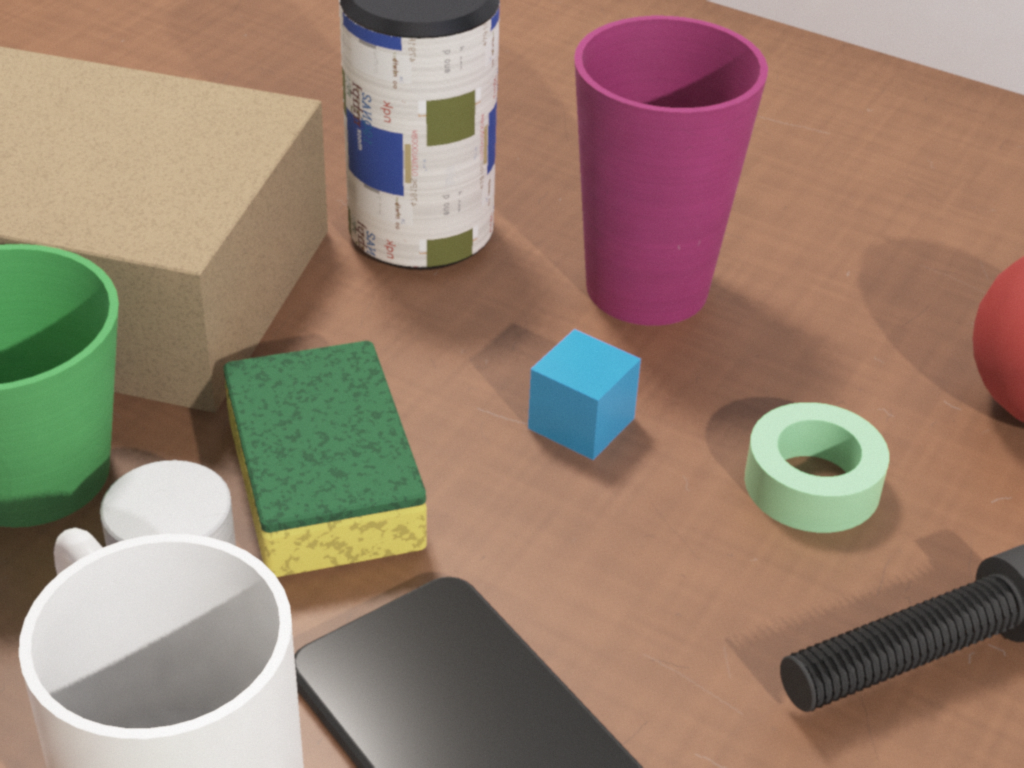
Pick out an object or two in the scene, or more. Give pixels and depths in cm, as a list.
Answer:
- bolt (911, 636): 54.1 cm
- cup (661, 158): 63.5 cm

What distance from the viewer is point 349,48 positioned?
66.6 cm

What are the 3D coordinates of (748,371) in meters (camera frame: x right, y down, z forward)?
(0.099, -0.005, 0.679)

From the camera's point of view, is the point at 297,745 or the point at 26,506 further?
the point at 26,506

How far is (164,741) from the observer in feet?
1.411

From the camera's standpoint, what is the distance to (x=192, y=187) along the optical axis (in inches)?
25.44

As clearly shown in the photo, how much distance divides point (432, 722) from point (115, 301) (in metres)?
0.187

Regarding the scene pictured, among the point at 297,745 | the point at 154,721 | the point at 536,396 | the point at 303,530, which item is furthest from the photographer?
the point at 536,396

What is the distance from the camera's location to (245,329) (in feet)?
2.175

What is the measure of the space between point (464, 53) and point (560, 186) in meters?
0.135

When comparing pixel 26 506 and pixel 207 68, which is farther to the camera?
pixel 207 68

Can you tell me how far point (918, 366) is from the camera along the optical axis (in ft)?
2.247

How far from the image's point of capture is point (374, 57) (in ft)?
2.156

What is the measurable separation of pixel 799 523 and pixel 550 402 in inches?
4.15

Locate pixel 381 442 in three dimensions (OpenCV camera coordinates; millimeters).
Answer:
(-48, 21, 595)

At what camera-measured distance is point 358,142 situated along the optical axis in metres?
0.691

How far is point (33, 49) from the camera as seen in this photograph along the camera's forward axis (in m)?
0.864

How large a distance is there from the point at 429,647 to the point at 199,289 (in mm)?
163
